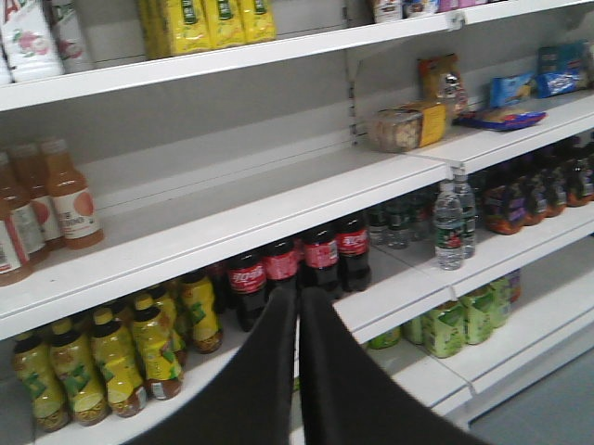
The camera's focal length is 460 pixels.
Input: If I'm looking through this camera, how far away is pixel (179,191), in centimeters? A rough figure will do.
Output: Around 105 centimeters.
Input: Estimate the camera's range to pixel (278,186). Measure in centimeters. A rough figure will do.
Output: Around 100 centimeters.
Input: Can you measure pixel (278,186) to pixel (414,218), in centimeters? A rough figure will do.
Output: Around 47 centimeters.
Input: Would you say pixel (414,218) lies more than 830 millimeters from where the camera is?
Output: Yes.
